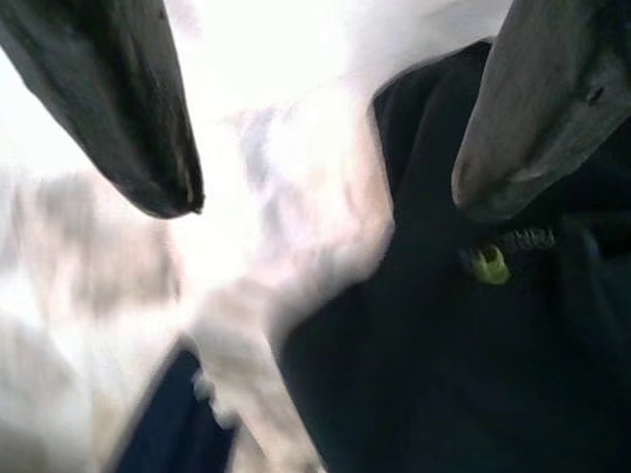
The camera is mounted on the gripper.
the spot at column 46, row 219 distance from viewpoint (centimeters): 92
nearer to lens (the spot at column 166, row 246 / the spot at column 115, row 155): spot at column 115, row 155
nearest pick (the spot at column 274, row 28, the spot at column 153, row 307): spot at column 274, row 28
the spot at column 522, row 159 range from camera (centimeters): 8
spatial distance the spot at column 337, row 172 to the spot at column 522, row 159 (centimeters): 76
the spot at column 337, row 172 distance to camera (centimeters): 83
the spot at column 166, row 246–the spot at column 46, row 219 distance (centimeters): 24
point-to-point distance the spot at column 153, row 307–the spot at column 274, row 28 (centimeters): 62
